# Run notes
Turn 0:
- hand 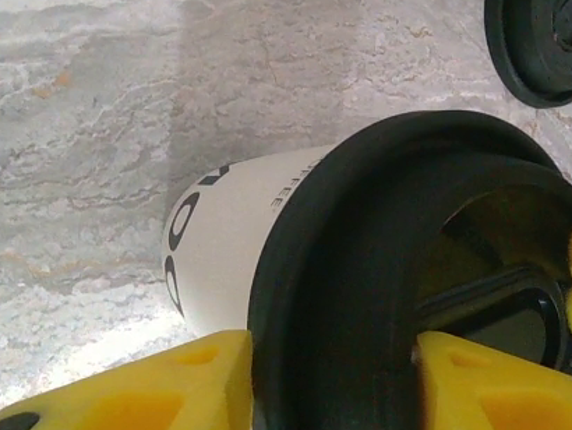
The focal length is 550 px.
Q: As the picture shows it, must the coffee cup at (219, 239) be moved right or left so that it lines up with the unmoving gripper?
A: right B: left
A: A: right
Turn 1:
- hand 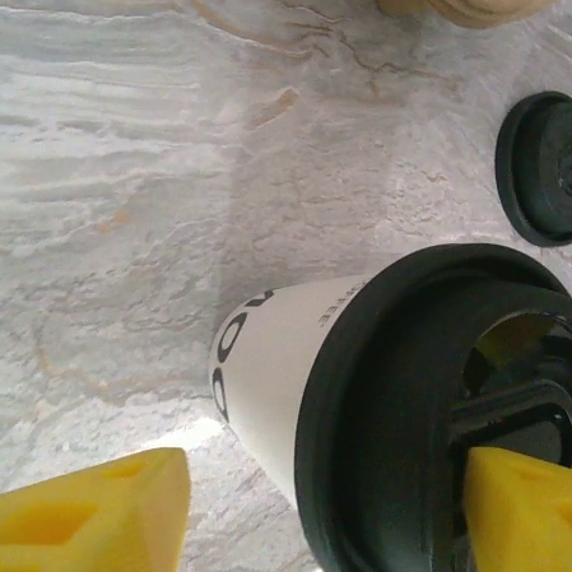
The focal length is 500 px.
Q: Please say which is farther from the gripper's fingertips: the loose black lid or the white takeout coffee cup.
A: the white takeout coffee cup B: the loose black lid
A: B: the loose black lid
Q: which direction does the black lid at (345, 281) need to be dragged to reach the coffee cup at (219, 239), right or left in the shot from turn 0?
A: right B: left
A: B: left
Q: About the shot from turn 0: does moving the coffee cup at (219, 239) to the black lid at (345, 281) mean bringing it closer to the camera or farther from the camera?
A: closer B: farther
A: A: closer
